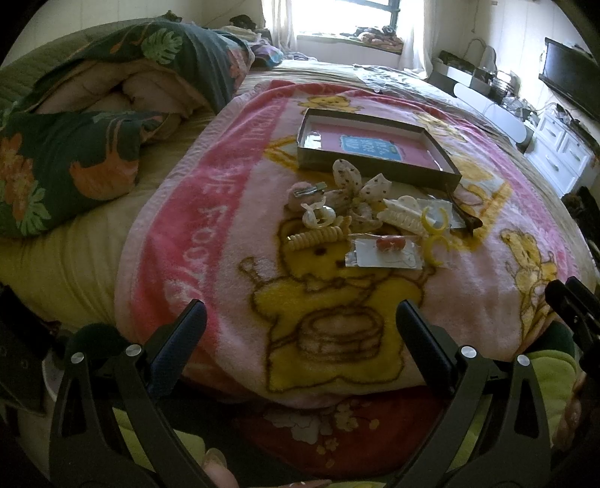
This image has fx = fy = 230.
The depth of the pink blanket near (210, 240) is 26.7cm.
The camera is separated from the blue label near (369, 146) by 43.1cm.
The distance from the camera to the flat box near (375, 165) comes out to 34.5cm.
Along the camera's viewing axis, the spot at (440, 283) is 23.2cm out.
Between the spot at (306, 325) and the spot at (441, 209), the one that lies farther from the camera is the spot at (441, 209).
